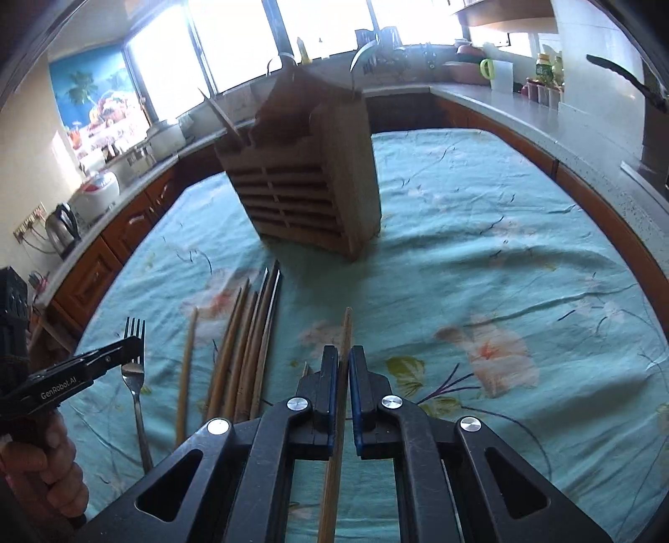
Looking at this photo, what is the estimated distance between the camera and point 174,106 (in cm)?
146.4

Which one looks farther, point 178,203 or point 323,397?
point 178,203

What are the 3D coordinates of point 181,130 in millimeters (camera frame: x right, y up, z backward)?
(-1207, 1192, -1411)

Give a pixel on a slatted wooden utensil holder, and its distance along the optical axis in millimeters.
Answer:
(312,188), 197 millimeters

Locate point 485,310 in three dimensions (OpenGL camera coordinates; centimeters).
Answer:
(10.7, -1.8, -16.9)

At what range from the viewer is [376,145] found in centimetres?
44.6

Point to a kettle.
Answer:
[63,229]

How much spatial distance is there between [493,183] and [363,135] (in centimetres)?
20.8

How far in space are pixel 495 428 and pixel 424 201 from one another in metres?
0.25

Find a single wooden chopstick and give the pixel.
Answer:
(345,330)

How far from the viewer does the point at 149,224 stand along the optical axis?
1017 millimetres

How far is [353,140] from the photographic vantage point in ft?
0.59

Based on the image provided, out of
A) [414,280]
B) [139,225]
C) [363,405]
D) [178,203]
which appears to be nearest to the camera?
[363,405]

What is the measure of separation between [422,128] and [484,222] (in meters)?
1.09

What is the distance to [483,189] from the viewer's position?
0.27 metres

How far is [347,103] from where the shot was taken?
160mm

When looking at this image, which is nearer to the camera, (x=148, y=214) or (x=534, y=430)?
(x=534, y=430)

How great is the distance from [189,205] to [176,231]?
120 mm

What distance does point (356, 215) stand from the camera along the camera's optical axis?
8.56 inches

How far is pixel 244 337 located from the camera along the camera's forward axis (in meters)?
0.20
